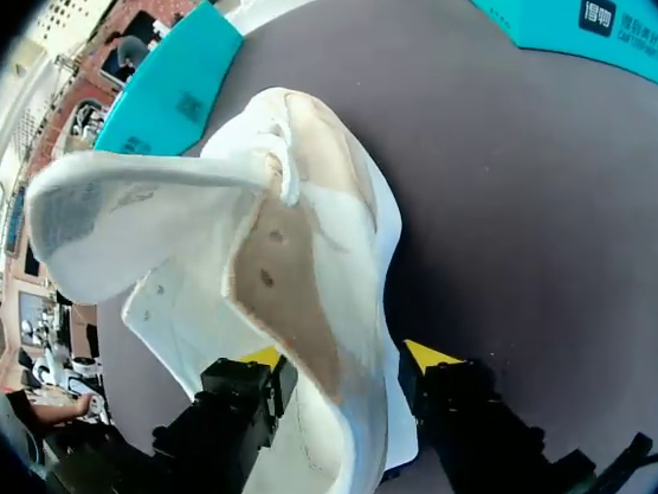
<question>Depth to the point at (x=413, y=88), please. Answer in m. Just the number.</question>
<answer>0.17</answer>
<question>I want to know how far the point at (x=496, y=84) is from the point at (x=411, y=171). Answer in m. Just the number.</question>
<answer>0.12</answer>
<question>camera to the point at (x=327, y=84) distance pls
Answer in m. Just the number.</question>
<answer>0.22</answer>
